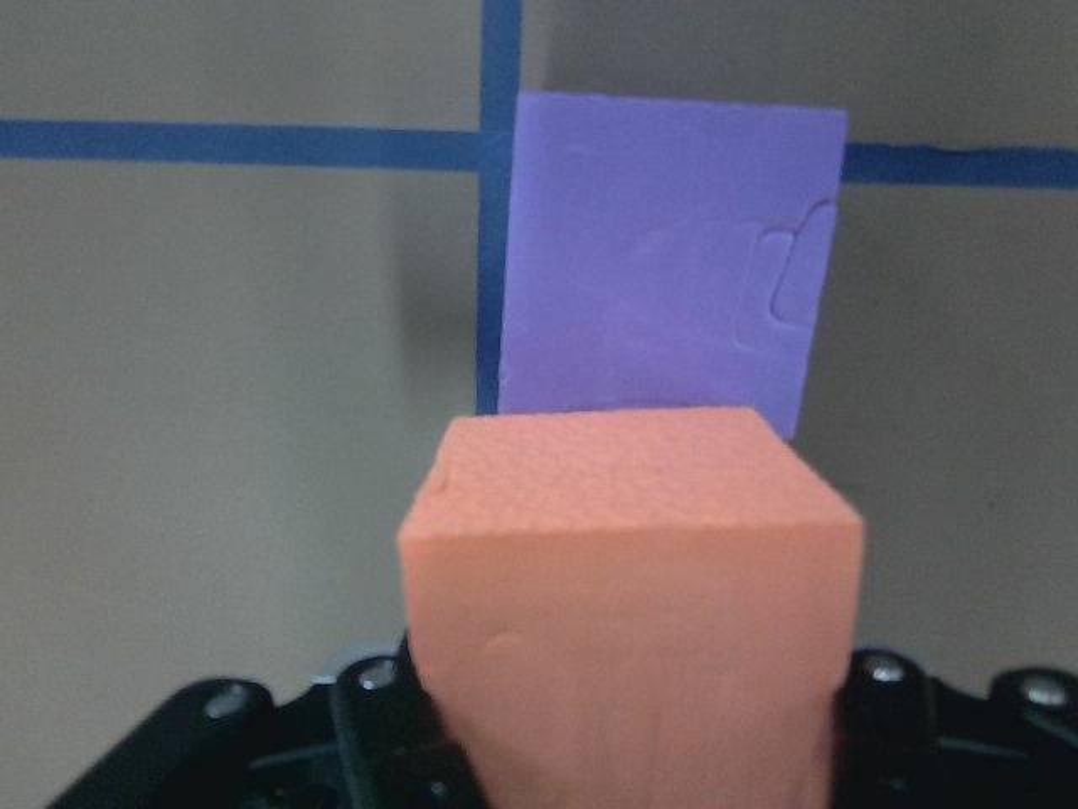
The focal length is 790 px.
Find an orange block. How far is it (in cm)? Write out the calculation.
Pixel: (630, 580)
Opposite edges: (408, 608), (854, 608)
Span in pixels = 854 − 408 = 446 px
True span ≈ 6.1 cm
Depth = focal length × true span ÷ span in pixels = 790 × 6.1 ÷ 446 = 10.8 cm
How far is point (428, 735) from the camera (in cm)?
8.7
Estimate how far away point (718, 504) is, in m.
0.111
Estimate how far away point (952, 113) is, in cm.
18.8
